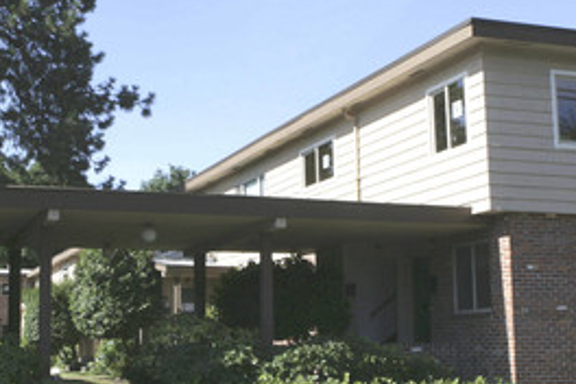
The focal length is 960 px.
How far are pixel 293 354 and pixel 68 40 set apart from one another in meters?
15.9

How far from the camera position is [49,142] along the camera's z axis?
27.5 meters

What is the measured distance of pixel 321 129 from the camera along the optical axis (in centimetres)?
2157

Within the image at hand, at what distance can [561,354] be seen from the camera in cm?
1595

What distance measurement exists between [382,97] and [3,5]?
1370 cm

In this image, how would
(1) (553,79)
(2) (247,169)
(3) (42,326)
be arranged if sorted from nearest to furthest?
1. (3) (42,326)
2. (1) (553,79)
3. (2) (247,169)

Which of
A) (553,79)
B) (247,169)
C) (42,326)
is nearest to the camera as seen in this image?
(42,326)

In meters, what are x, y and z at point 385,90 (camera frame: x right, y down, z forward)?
(1.82, -1.92, 18.61)

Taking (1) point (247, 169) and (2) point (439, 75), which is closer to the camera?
(2) point (439, 75)

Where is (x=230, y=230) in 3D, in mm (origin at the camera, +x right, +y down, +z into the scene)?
(-1034, 680, 17090)

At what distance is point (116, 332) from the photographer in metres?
24.6

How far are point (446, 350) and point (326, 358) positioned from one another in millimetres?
3613

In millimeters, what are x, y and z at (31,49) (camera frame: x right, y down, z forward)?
(-7489, -4178, 27745)

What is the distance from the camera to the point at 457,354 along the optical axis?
678 inches

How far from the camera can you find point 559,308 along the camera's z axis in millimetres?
16120

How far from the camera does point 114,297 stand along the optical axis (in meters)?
24.7

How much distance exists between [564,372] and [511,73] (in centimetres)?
491

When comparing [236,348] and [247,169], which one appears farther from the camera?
[247,169]

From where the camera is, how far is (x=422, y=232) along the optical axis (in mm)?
17478

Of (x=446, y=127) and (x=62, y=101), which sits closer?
(x=446, y=127)

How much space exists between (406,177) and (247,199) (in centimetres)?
433

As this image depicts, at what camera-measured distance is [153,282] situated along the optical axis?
81.3 feet

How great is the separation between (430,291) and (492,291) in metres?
2.15
